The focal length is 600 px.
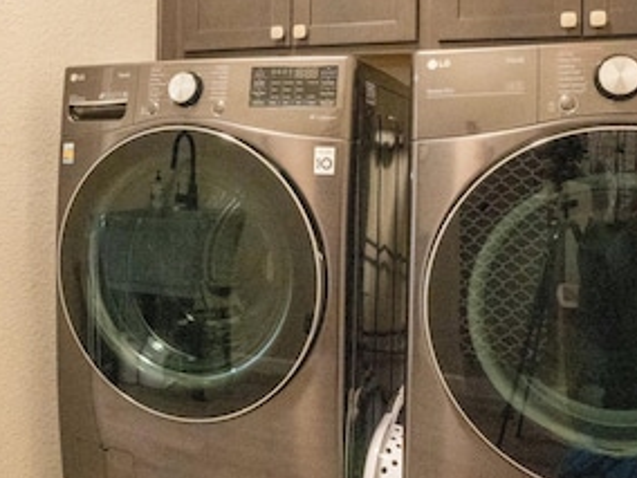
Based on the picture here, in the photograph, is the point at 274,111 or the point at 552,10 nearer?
the point at 274,111

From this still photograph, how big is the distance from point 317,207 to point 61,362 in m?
0.69

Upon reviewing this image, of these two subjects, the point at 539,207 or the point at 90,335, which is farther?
the point at 90,335

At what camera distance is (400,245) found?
4.76 feet

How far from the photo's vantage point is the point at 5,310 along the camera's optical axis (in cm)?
132

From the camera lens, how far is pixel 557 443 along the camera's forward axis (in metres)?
1.06

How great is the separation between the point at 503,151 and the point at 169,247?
2.23ft

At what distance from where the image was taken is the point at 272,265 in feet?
3.92

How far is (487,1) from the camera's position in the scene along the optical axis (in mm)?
1458

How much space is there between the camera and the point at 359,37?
155cm

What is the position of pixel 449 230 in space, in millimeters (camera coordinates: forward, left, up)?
(1069, -224, 22)

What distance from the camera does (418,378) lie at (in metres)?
1.14

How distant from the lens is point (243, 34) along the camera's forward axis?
1.63 meters

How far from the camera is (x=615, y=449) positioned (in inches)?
41.0

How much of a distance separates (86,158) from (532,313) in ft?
3.05

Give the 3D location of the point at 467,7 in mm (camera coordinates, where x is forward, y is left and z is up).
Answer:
(1474, -370, 581)

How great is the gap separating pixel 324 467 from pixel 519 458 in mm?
349

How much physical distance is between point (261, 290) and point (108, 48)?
2.73ft

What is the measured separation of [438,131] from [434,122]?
2 centimetres

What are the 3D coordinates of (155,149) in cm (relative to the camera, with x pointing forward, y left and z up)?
(122, 34, 19)
